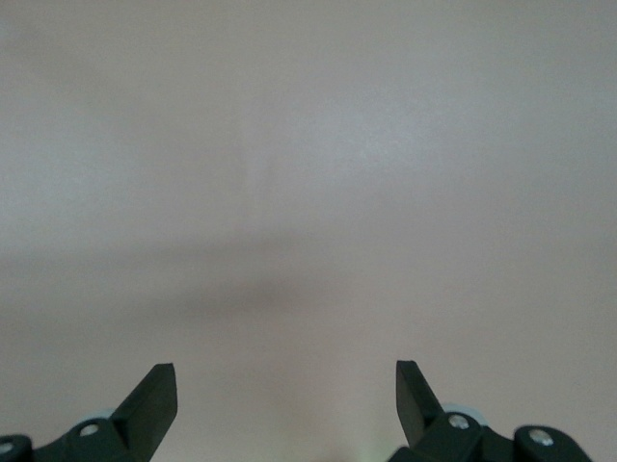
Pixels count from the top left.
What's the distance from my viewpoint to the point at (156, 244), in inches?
26in.
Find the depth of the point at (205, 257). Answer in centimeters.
66cm.
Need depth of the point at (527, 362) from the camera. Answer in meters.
0.67m.
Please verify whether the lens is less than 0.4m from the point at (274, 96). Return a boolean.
False
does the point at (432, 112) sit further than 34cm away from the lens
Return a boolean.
True
